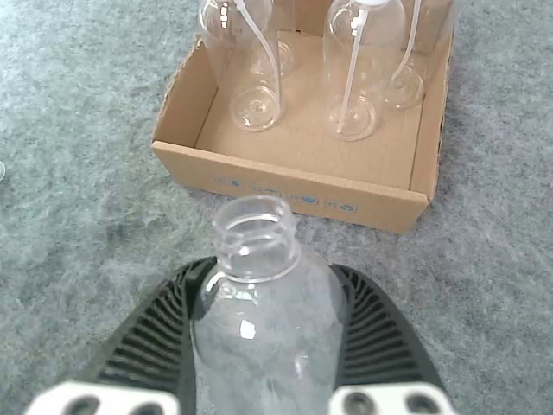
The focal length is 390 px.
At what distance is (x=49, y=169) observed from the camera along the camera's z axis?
0.290 meters

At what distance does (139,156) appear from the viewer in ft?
0.945

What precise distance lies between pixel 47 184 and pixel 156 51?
0.138m

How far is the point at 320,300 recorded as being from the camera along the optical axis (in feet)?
0.370

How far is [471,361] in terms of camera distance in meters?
0.219

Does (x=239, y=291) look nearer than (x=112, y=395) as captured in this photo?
No

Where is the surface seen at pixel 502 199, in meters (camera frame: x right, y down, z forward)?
(0.143, -0.006, 0.256)

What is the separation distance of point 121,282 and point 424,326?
18.9 centimetres

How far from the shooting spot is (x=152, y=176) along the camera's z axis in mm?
280

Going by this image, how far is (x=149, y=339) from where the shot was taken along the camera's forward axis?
94 mm

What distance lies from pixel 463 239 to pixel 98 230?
0.241m

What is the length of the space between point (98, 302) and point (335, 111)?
20.6cm

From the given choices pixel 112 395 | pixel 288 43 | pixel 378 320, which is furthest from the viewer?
pixel 288 43

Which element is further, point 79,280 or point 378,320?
point 79,280

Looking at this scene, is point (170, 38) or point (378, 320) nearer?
point (378, 320)

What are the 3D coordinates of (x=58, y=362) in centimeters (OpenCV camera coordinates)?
(-13.6, 9.3, 23.5)

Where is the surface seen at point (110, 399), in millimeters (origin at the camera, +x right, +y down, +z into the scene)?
(-33, 36, 74)

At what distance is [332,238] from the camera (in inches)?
9.98

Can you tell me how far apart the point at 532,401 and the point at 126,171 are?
0.290 meters

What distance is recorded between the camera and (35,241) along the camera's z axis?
0.876ft

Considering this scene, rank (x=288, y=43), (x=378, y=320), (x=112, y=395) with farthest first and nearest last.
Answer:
(x=288, y=43)
(x=378, y=320)
(x=112, y=395)

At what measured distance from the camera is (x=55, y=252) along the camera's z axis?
263mm

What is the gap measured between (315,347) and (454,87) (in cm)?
25.6
